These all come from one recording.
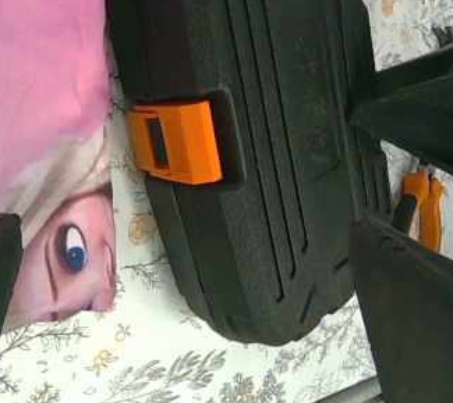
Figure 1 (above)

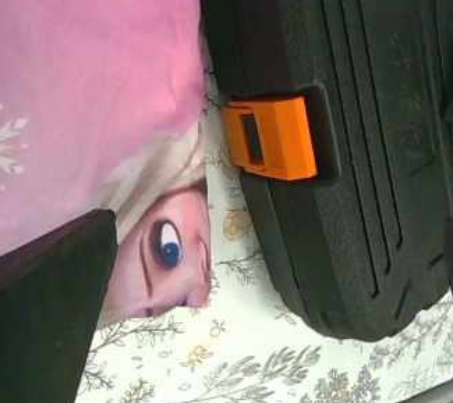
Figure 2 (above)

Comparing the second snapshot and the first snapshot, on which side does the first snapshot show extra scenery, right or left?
right
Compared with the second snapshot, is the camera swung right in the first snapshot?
yes
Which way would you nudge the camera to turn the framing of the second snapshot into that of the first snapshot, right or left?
right
